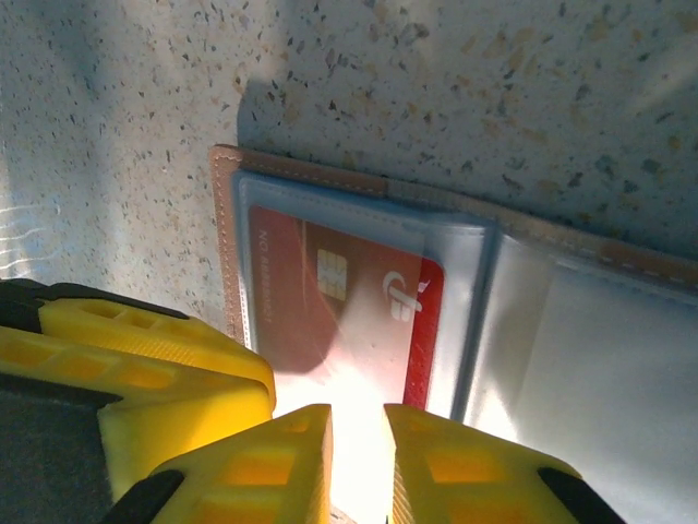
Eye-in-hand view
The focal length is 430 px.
The camera depth at the red card @ (343, 302) is 9.6 centimeters.
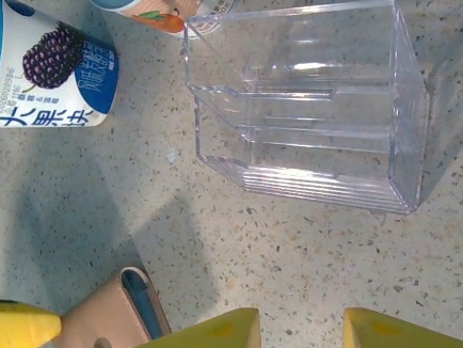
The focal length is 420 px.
The camera depth at the card holder @ (121, 316) is 28.0 centimeters.
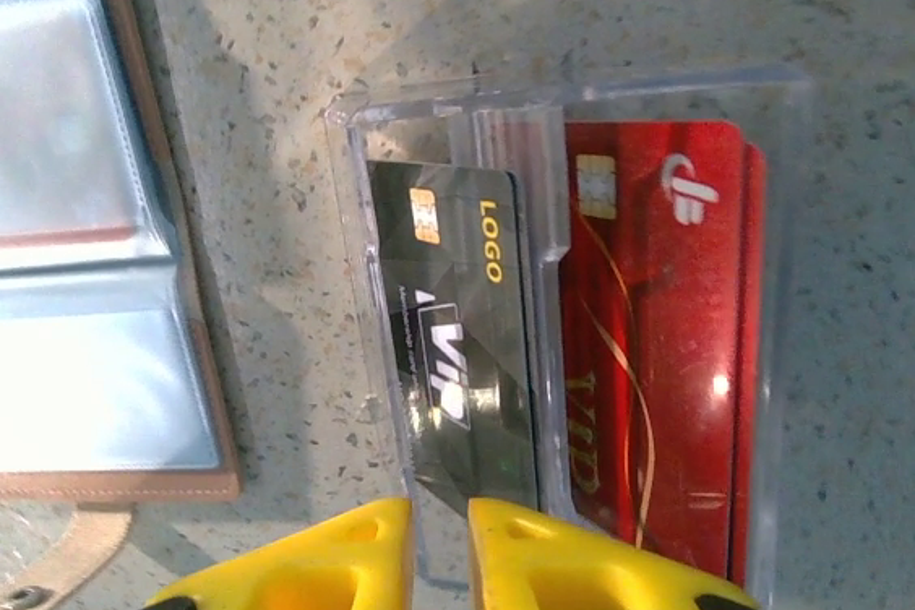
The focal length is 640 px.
The camera depth at the reddish card @ (661, 286) is 10.5 centimeters.
